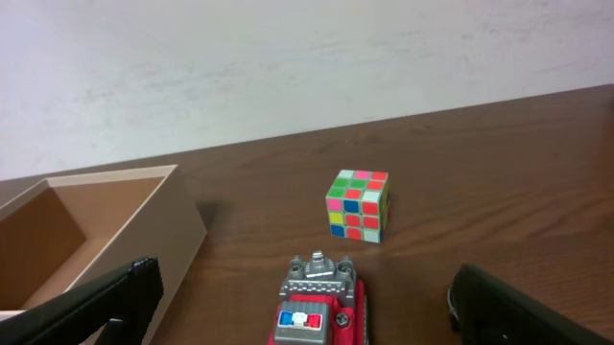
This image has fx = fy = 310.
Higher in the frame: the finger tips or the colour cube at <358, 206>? The colour cube at <358, 206>
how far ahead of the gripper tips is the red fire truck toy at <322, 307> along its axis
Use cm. About 6.3 centimetres
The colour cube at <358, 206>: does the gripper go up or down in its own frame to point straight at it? Down
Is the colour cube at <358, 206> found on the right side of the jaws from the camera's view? Yes
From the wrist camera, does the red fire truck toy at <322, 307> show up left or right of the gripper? Right
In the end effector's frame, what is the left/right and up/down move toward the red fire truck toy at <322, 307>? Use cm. 1.1 centimetres to the right, 7.9 centimetres down
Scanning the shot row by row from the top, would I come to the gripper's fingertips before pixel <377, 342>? Yes
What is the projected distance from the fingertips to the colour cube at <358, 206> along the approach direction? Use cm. About 19.7 centimetres
